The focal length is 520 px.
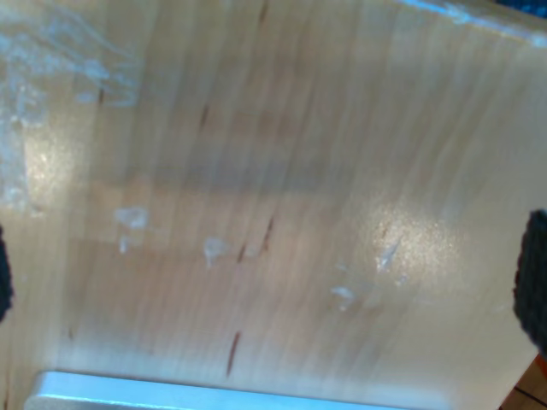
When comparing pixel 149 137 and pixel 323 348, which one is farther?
pixel 323 348

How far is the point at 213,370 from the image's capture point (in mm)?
151

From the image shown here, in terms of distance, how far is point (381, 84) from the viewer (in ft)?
0.37

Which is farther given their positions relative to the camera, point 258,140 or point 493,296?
point 493,296

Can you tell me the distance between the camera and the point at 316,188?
0.12 m

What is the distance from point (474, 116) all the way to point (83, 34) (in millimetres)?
85

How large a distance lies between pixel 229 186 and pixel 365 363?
72 millimetres

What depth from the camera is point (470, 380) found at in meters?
0.17

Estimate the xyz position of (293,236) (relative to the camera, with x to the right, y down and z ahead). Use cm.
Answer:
(0.3, 0.8, 13.0)

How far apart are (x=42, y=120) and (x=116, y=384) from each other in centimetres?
7.9

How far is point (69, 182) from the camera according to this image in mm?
117

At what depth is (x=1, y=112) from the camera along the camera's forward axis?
107mm

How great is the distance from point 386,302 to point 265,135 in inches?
2.41

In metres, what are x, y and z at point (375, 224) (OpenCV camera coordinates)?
(0.024, 0.005, 0.131)

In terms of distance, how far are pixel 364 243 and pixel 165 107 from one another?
6.0 cm

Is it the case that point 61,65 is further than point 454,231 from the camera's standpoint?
No

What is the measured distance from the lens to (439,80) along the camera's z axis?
0.11 m

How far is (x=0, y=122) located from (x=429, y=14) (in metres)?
0.09

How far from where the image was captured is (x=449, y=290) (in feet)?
0.47

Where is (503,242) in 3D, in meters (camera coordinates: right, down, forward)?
(0.059, 0.010, 0.138)

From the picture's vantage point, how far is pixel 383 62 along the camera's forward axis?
11.0 centimetres
